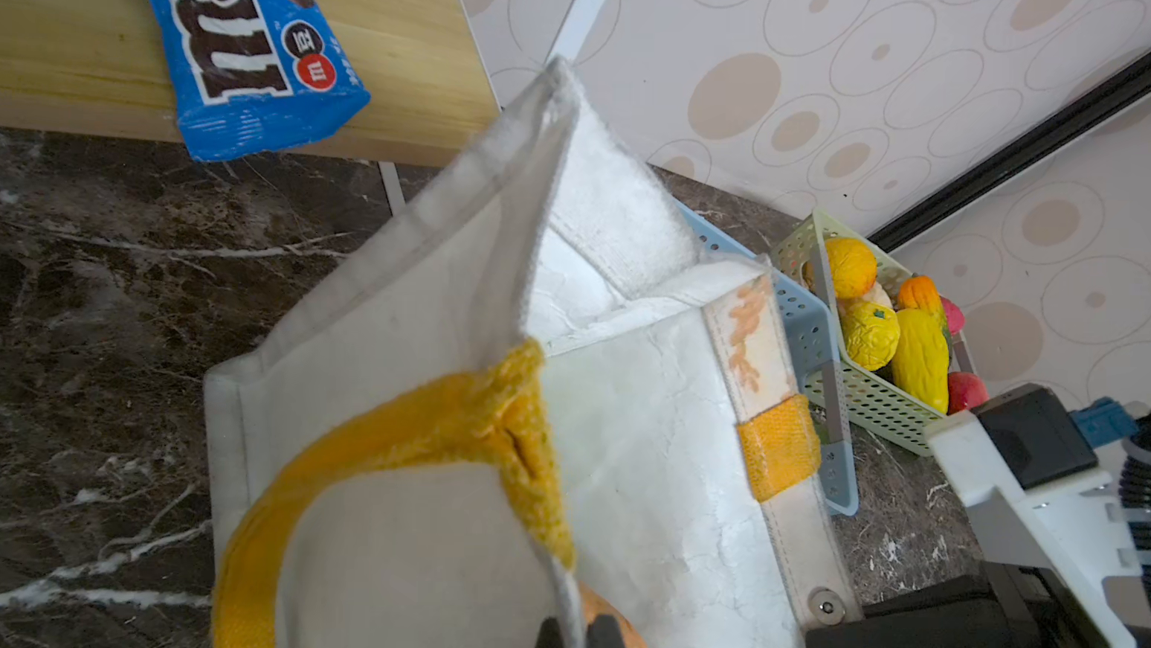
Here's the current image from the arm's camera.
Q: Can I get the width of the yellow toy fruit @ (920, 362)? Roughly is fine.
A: 0.06 m.
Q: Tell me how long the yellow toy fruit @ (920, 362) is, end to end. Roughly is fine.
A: 0.10 m.
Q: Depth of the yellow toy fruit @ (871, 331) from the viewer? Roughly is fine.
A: 0.56 m.
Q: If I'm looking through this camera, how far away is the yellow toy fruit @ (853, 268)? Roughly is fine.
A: 0.57 m.
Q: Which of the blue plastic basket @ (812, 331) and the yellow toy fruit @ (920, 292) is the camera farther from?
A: The yellow toy fruit.
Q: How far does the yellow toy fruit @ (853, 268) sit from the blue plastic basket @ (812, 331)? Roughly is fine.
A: 0.12 m.
